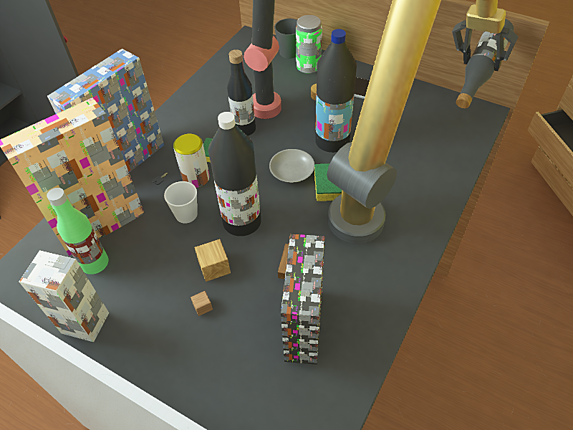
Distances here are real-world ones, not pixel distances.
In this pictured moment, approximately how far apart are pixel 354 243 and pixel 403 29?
0.48 metres

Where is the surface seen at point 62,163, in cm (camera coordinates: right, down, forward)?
(-42.1, -9.6, 101.0)

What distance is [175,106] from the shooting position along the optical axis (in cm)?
146.8

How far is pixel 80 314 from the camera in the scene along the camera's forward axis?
980mm

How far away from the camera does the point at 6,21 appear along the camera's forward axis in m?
2.13

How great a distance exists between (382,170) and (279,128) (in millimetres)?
448

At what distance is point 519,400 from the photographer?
1800 millimetres

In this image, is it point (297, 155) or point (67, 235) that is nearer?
point (67, 235)

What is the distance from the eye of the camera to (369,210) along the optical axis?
1128 millimetres

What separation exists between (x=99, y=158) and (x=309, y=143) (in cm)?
53.2

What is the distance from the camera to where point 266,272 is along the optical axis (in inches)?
44.70

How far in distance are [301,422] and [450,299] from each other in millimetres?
1246

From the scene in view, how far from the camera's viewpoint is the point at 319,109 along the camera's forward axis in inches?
49.56

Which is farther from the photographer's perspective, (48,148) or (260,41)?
(260,41)

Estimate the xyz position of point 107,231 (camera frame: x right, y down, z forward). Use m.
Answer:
(-0.400, 0.036, 1.201)

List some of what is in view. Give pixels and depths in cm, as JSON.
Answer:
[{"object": "bottle", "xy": [235, 177], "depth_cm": 104.1}, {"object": "can", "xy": [191, 159], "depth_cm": 120.4}]

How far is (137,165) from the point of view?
1.33m

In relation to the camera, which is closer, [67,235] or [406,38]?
[406,38]
